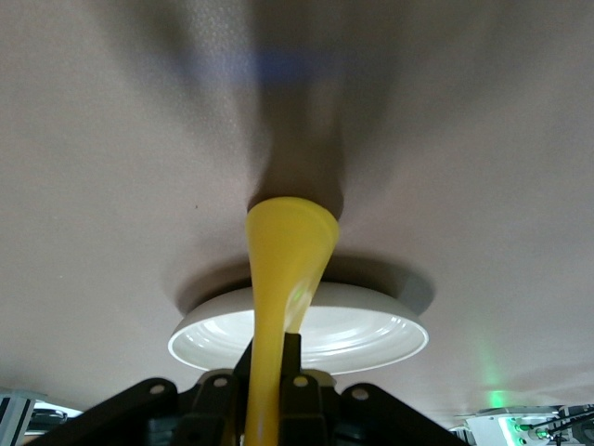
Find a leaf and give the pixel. No leaf in view, so I can't say.
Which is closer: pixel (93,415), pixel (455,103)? pixel (93,415)
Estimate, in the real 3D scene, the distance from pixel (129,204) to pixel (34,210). 4.6 cm
